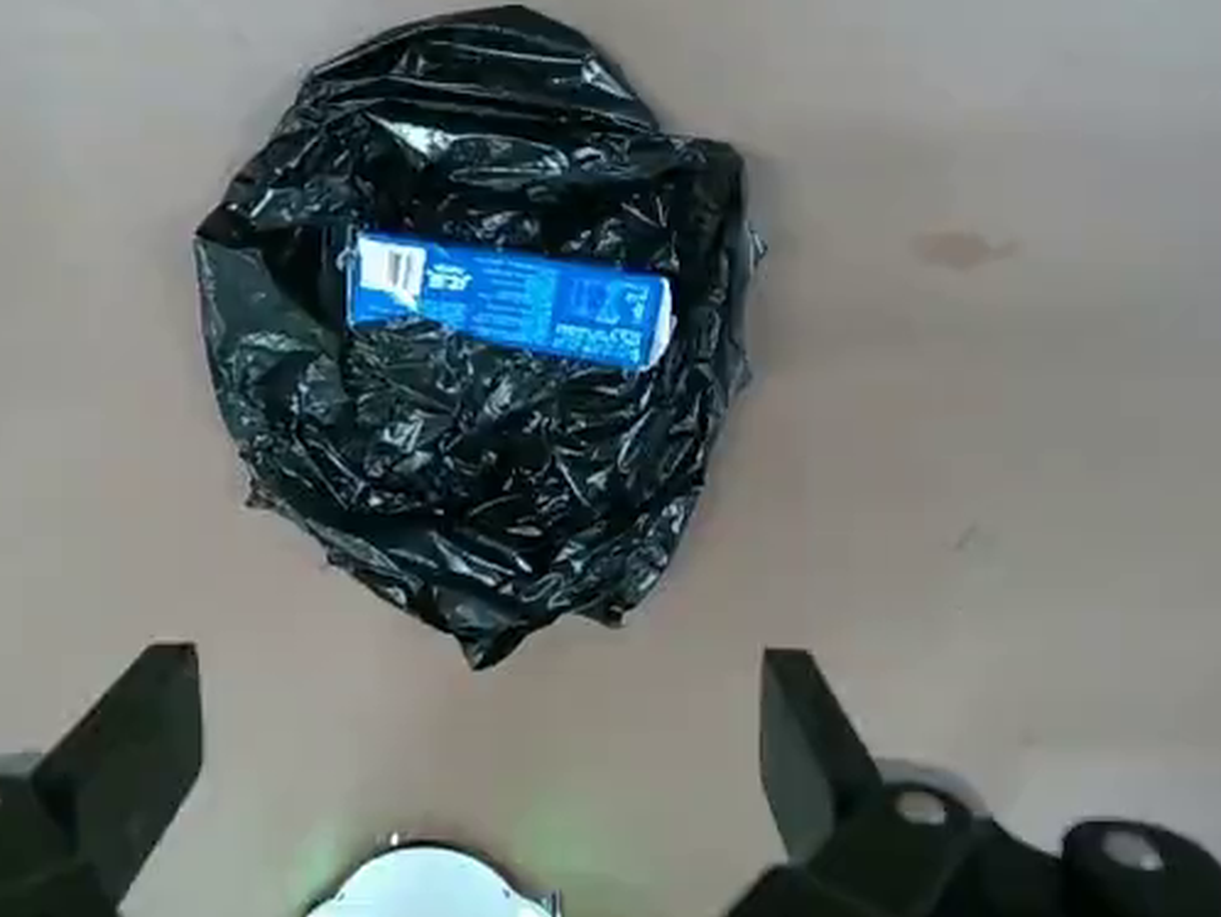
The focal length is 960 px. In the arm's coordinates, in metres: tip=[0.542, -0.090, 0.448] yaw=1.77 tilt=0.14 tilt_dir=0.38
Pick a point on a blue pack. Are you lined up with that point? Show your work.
Blue pack: pixel (511, 297)
Spot straight below the gripper: (514, 260)
Gap right in the picture ~ -0.002 m
Gap up in the picture ~ -0.022 m
Picture right, in the arm's axes = (cos(yaw), sin(yaw)) = (cos(1.77), sin(1.77)) = (-0.198, 0.980)
Picture up, in the arm's axes = (-sin(yaw), cos(yaw)) = (-0.980, -0.198)
Move = gap right * picture right + gap up * picture up = -0.002 * (-0.198, 0.980) + (-0.022) * (-0.980, -0.198) = (0.022, 0.002) m
Goal = tip + move = (0.542, -0.090) + (0.022, 0.002) = (0.564, -0.088) m
Length of the move = sqrt(0.022**2 + 0.002**2) = 0.022 m
Lined up (within 0.02 m)? 0.022 >= 0.02, so no
